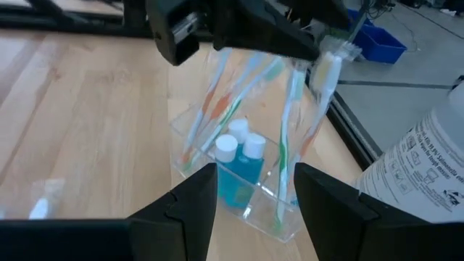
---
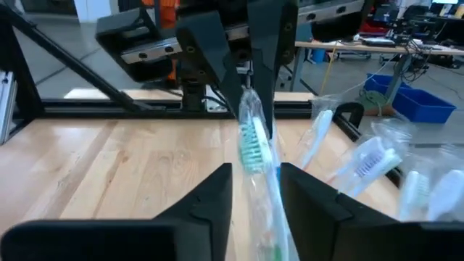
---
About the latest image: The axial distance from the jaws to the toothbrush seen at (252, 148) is 0.018 m.
